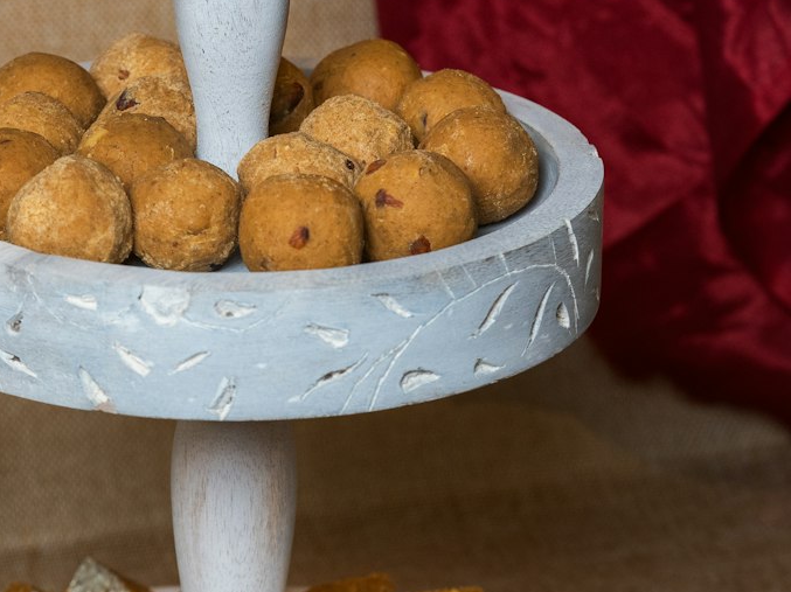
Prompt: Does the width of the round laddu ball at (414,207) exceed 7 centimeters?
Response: no

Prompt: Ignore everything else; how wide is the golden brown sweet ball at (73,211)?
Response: The golden brown sweet ball at (73,211) measures 4.0 centimeters across.

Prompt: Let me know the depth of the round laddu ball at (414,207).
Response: The round laddu ball at (414,207) is at a depth of 109.0 centimeters.

